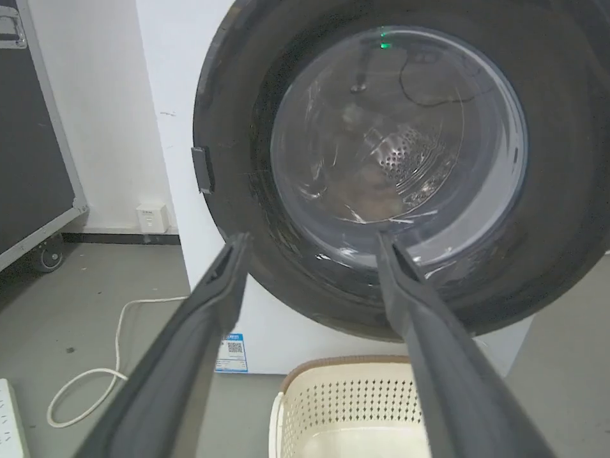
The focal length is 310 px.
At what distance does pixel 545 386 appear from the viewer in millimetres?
621

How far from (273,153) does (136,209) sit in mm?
841

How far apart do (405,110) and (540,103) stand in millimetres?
157

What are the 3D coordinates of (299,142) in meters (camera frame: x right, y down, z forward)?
(-0.008, -0.124, 0.447)

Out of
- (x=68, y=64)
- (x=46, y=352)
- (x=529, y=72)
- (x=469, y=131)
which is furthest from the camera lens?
(x=68, y=64)

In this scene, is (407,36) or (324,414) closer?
(407,36)

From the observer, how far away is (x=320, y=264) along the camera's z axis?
47.5 centimetres

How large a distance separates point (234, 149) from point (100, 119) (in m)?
0.820

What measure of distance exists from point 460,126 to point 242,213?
1.074 feet

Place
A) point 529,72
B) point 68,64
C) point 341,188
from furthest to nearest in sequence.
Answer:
point 68,64, point 341,188, point 529,72

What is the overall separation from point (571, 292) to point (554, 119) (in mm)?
782

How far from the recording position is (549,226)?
14.07 inches

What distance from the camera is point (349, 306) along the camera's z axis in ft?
1.542

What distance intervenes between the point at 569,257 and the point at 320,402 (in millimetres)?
439

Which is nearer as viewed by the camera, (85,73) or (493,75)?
(493,75)

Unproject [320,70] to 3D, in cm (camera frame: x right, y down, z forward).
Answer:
(1.9, -20.2, 39.1)

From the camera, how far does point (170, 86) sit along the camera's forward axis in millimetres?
396

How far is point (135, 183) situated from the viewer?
1.069 metres

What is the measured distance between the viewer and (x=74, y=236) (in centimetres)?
118.3

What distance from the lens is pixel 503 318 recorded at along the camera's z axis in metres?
0.378

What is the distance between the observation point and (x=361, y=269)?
470 mm

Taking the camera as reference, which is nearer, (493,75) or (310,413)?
(493,75)

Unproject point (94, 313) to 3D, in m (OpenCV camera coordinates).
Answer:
(-0.577, 0.231, 0.865)
